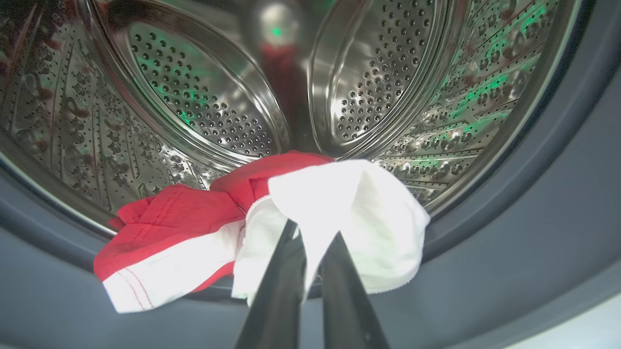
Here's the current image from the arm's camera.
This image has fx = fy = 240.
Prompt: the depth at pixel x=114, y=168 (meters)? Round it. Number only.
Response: 0.29

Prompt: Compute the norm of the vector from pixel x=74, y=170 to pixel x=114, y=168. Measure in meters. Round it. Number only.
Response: 0.04

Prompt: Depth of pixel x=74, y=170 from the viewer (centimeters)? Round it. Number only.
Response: 25

